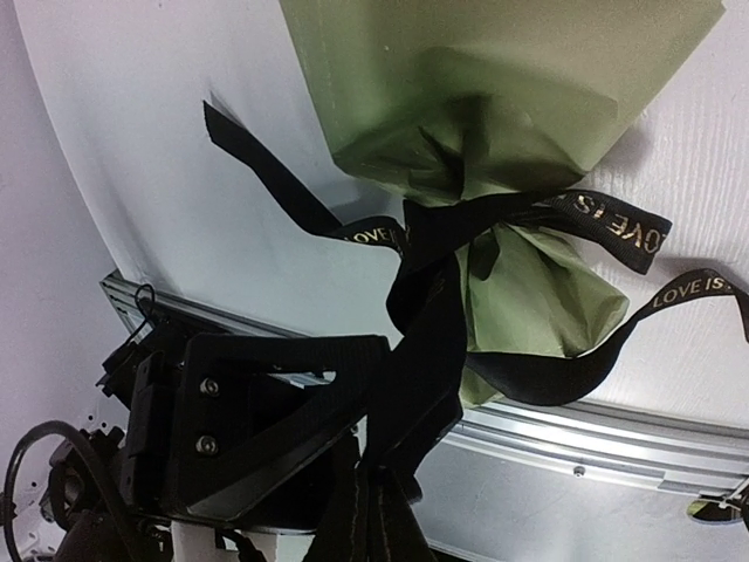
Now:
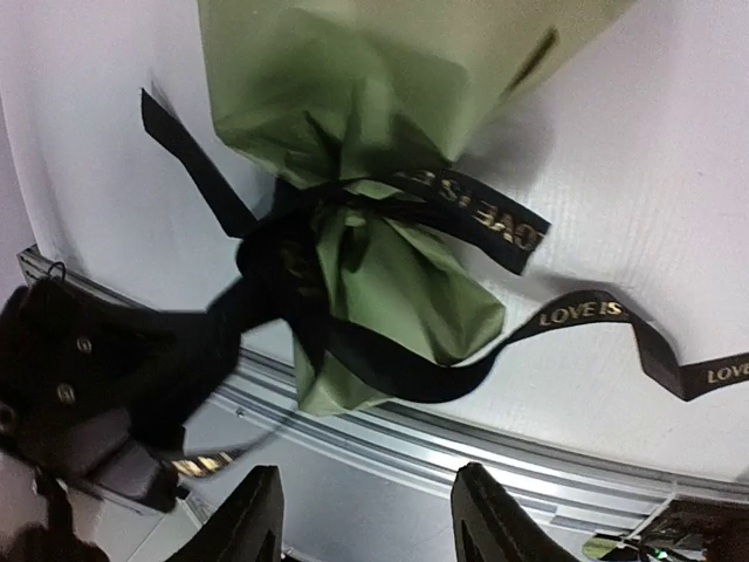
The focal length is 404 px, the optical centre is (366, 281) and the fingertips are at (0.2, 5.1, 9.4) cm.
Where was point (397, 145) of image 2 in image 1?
[531, 163]
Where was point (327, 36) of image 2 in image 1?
[470, 71]
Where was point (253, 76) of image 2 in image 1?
[377, 106]
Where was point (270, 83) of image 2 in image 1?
[397, 110]
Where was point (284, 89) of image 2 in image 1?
[410, 114]
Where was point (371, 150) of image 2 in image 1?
[502, 167]
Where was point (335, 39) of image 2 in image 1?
[479, 73]
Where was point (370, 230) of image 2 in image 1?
[498, 239]
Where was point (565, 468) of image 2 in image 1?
[673, 435]
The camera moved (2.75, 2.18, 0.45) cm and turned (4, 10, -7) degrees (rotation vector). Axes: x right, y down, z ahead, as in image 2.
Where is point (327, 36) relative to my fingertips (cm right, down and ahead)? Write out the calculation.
Match in image 1: (470, 71)
Lens distortion: too large to triangulate
Estimated depth ≈ 10.0 cm
Right of the camera ≈ -1.1 cm
Down from the camera ≈ -7.0 cm
From the fingertips = (right, down, depth) - fingertips = (-1.1, -7.0, 10.0) - (0.2, 5.1, 9.4) = (-1.3, -12.1, 0.6) cm
Between the fingers? no
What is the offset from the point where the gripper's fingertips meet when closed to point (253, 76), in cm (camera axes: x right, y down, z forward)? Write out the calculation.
Match in image 1: (377, 106)
Lens distortion: too large to triangulate
Estimated depth ≈ 12.2 cm
Right of the camera ≈ -3.8 cm
Down from the camera ≈ -7.0 cm
From the fingertips = (right, down, depth) - fingertips = (-3.8, -7.0, 12.2) - (0.2, 5.1, 9.4) = (-4.0, -12.1, 2.8) cm
Between the fingers? no
